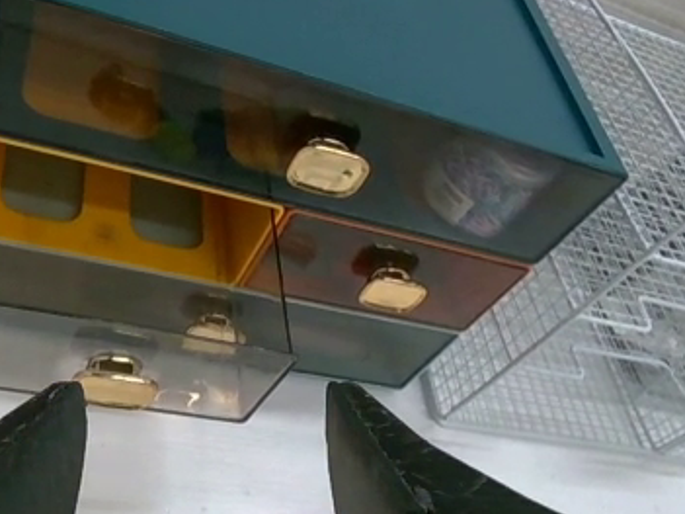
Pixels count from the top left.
Since the teal drawer box at (221, 18) won't move, the brass drawer knob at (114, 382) must go to the right in the image to meet it.
In image terms, the vertical direction the teal drawer box at (221, 18) must move to reach the brass drawer knob is down.
